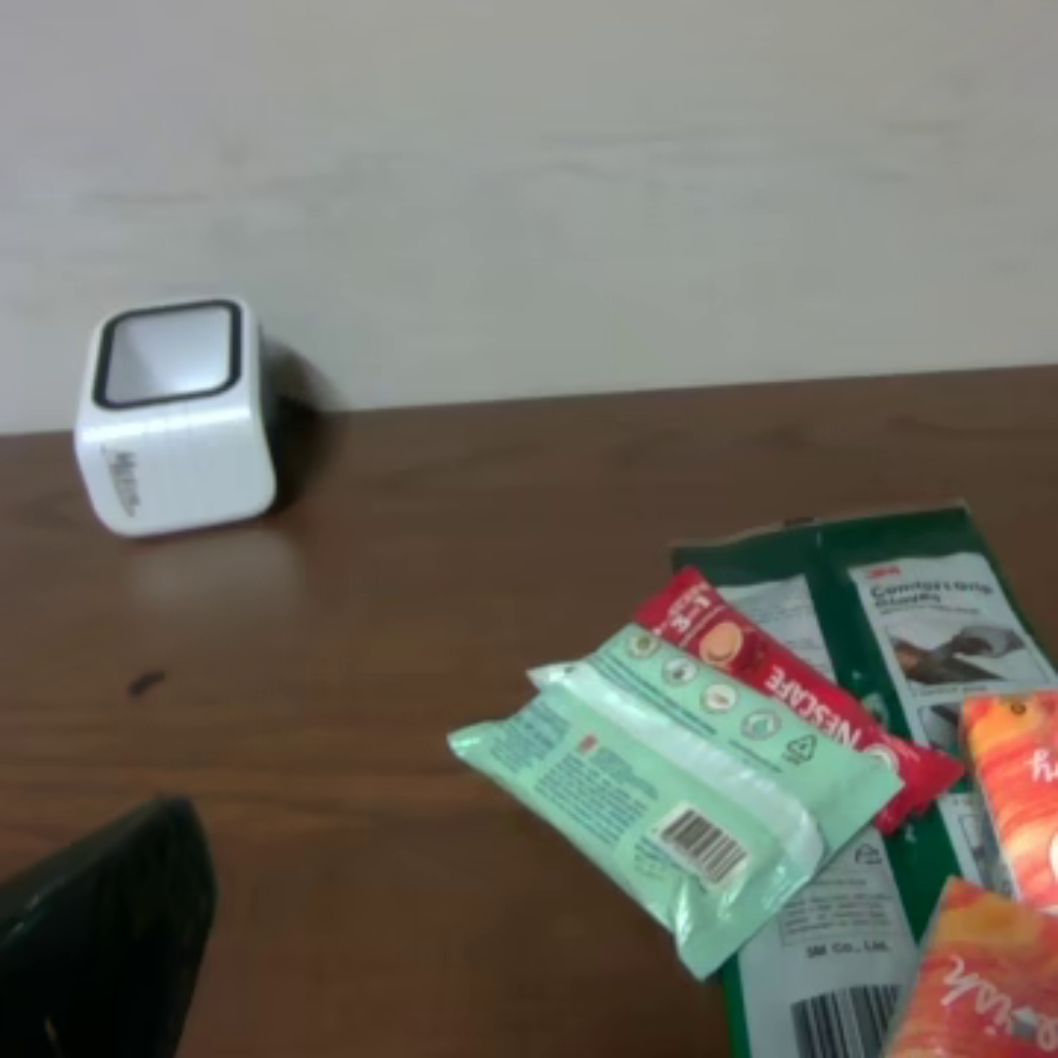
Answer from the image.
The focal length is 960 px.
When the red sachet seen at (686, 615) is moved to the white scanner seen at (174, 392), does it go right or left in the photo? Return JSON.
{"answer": "left"}
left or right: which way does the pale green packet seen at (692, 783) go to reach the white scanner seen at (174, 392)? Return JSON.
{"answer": "left"}
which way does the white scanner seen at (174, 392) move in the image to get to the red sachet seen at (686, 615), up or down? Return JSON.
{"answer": "down"}
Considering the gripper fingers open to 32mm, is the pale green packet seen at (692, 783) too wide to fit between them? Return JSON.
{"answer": true}
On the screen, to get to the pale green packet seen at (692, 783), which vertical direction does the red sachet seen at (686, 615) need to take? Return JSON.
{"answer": "down"}
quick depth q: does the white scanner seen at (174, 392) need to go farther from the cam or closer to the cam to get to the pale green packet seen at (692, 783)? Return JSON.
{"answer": "closer"}
